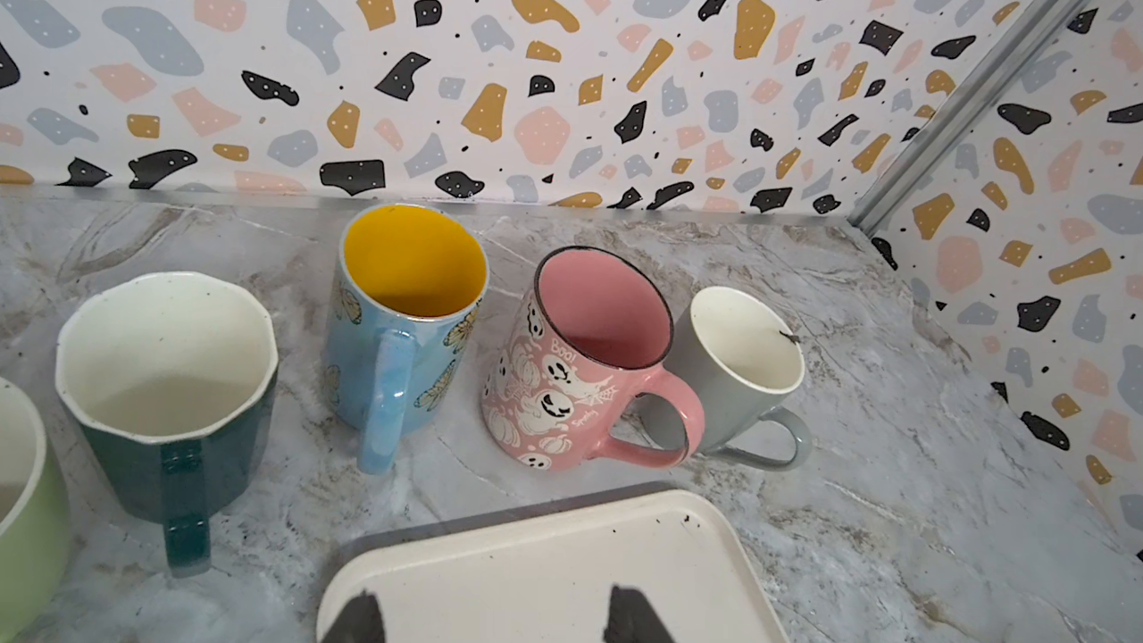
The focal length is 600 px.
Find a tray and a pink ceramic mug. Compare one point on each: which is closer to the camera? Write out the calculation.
Tray: at (494, 600), depth ~ 33.7 cm
Pink ceramic mug: at (595, 329), depth ~ 39.2 cm
Compare the depths: 33.7 < 39.2
Closer to the camera: tray
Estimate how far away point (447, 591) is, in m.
0.333
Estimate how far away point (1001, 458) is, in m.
0.553
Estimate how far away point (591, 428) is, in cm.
36.1
